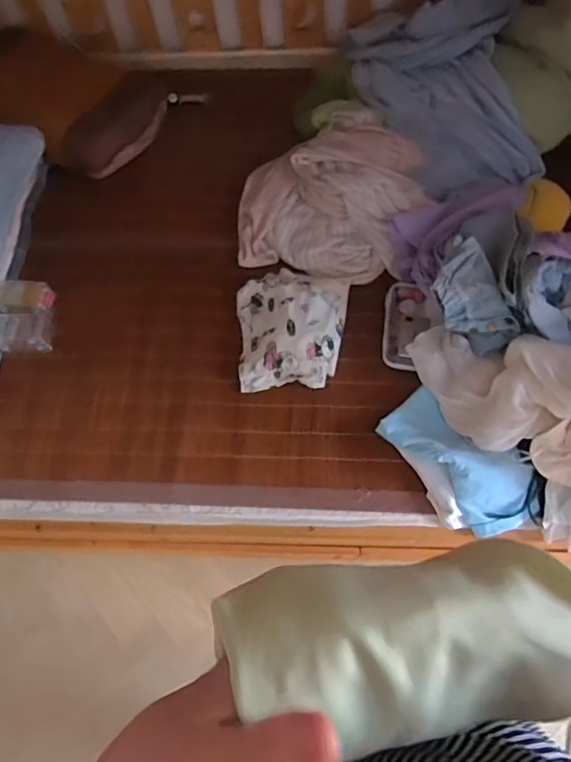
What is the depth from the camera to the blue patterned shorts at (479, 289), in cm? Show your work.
Opposite edges: (447, 244), (500, 352)
True span across the view ≈ 25.5 cm
Span in pixels = √((500 - 447)² + (352 - 244)²) = 120 px
Focal length ≈ 500 px
Distance from the camera = focal length × true span / span in pixels = 500 × 25.5 / 120 = 106.2 cm
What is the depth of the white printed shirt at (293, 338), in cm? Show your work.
Opposite edges: (282, 267), (281, 386)
True span across the view ≈ 27.4 cm
Span in pixels = √((282 - 281)² + (386 - 267)²) = 119 px
Distance from the camera = focal length × true span / span in pixels = 500 × 27.4 / 119 = 115.1 cm
